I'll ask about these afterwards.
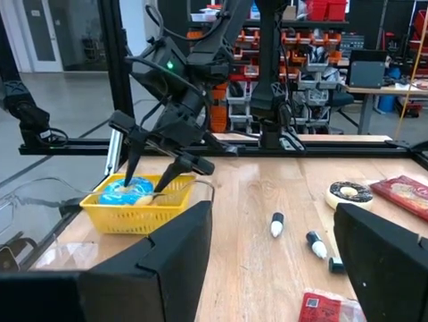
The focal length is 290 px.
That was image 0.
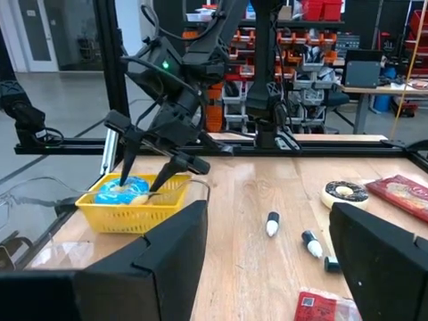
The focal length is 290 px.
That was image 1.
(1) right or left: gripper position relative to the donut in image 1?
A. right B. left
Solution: B
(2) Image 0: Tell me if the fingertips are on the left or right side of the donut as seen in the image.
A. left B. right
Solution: A
